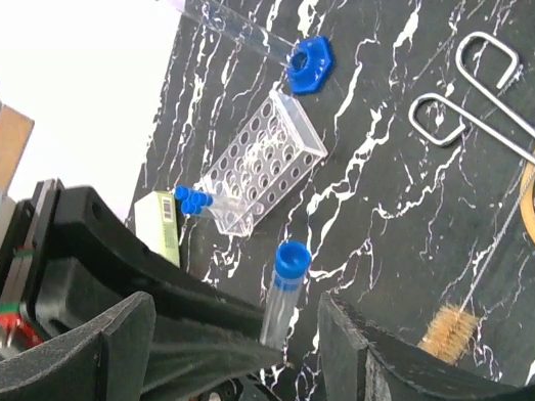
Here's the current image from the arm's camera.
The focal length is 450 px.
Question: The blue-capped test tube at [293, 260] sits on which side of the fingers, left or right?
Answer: I'd say right.

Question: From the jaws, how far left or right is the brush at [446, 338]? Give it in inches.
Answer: 5.4 in right, roughly.

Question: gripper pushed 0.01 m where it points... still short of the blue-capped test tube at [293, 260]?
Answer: yes

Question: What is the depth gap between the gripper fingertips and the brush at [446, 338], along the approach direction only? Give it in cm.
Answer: Around 6.1 cm to go.

